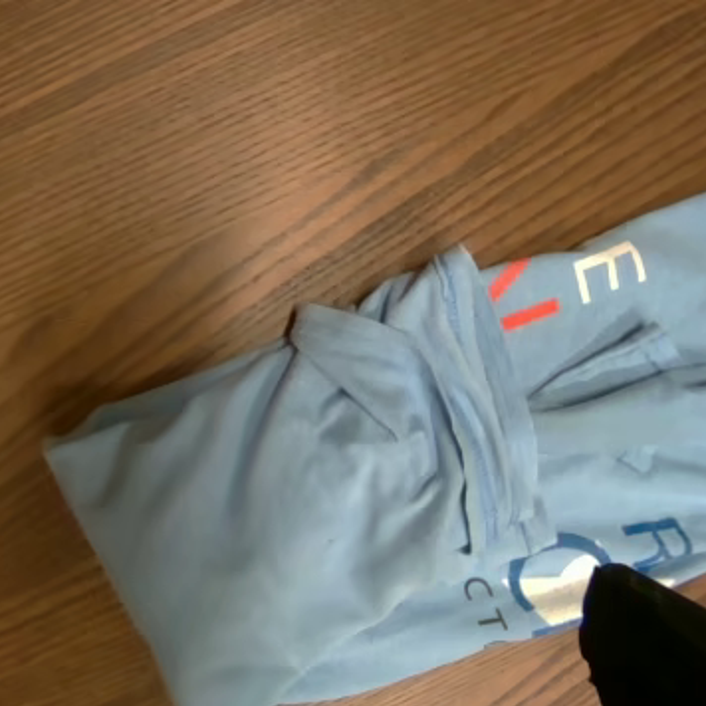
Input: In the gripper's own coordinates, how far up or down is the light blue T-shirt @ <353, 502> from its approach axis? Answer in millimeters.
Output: down by 132 mm
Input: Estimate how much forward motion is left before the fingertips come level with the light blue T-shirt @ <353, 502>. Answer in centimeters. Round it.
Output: 18 cm
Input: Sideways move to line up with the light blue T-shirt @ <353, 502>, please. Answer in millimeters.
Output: right by 37 mm
